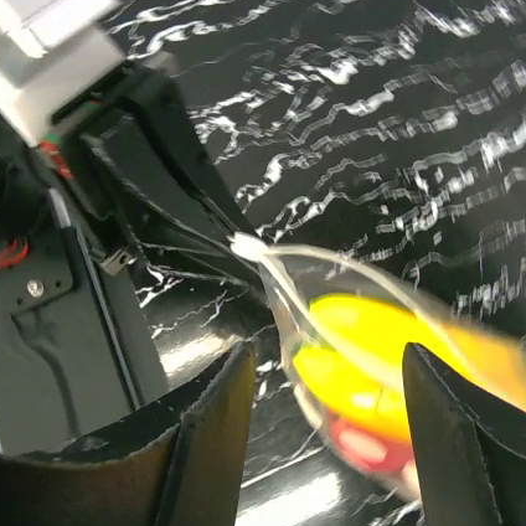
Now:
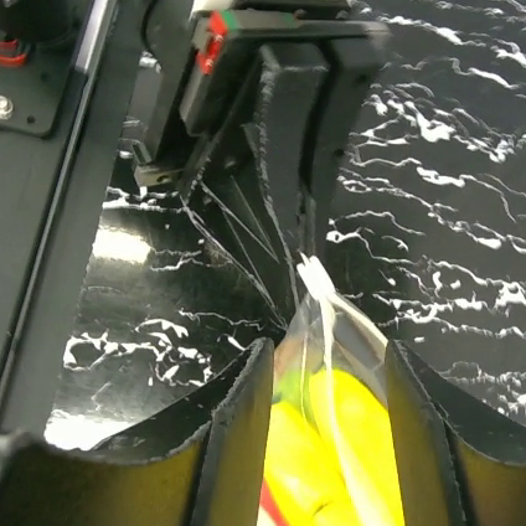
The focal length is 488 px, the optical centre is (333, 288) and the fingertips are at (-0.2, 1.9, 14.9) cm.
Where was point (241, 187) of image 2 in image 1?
[169, 227]
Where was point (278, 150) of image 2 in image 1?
[154, 187]
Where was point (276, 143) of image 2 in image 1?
[147, 184]
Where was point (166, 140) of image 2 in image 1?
[100, 233]
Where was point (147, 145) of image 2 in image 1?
[94, 246]
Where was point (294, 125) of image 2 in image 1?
[151, 164]
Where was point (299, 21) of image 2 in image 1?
[100, 101]
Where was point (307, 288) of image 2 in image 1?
[247, 258]
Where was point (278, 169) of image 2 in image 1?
[166, 198]
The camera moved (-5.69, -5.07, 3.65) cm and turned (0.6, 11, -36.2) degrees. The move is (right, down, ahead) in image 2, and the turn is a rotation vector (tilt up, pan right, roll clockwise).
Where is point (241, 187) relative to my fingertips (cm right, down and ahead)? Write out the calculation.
Match in image 1: (169, 227)
Lens distortion: small
With the camera's turn undone = (169, 227) rotated by (-0.6, -11, 36.2) degrees = (137, 106)
Shift in x = 137 − 241 = -104 px
Pixels from centre = 137 − 333 = -196 px
Depth = (focal length × move right − pixels from centre × move ahead) ÷ shift = (488 × (-5.69) − (-196) × 3.65) ÷ (-104) = (-2776.72 − (-715.4)) ÷ (-104) = -2061.32 ÷ (-104) = 19.8 cm
Right of the camera = (x − centre x) × depth ÷ focal length = (241 − 333) × 19.8 ÷ 488 = -3.7 cm
Down from the camera = (y − centre y) × depth ÷ focal length = (187 − 288) × 19.8 ÷ 488 = -4.1 cm
Offset = (right, down, depth) − fingertips = (-3.7, -4.1, 19.8) − (-0.2, 1.9, 14.9) = (-3.5, -6.0, 4.9) cm
Would closing now pinch that exact spot? no
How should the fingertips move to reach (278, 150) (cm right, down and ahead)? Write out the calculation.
Match in image 1: (154, 187)
Lens distortion: small
With the camera's turn undone = (154, 187) rotated by (-0.6, -11, 36.2) degrees = (150, 62)
Shift in x = 150 − 278 = -128 px
Pixels from centre = 150 − 333 = -183 px
Depth = (focal length × move right − pixels from centre × move ahead) ÷ shift = (488 × (-5.69) − (-183) × 3.65) ÷ (-128) = (-2776.72 − (-667.95)) ÷ (-128) = -2108.77 ÷ (-128) = 16.5 cm
Right of the camera = (x − centre x) × depth ÷ focal length = (278 − 333) × 16.5 ÷ 488 = -1.9 cm
Down from the camera = (y − centre y) × depth ÷ focal length = (150 − 288) × 16.5 ÷ 488 = -4.7 cm
Offset = (right, down, depth) − fingertips = (-1.9, -4.7, 16.5) − (-0.2, 1.9, 14.9) = (-1.7, -6.6, 1.6) cm
Would closing now pinch that exact spot? no
